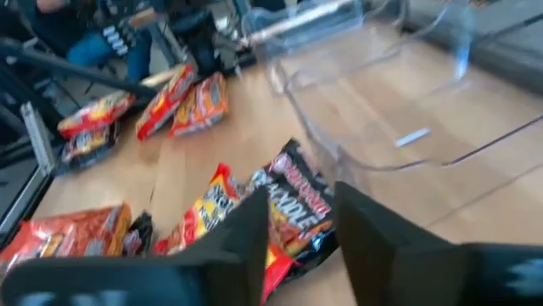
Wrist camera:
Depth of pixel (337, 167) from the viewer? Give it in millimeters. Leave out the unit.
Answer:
324
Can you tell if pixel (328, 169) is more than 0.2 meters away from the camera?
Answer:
Yes.
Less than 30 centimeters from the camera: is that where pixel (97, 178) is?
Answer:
No.
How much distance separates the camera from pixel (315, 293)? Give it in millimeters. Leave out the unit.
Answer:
231
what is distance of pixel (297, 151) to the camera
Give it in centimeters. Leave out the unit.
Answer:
33.1
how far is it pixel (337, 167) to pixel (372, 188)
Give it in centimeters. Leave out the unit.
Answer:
5.0
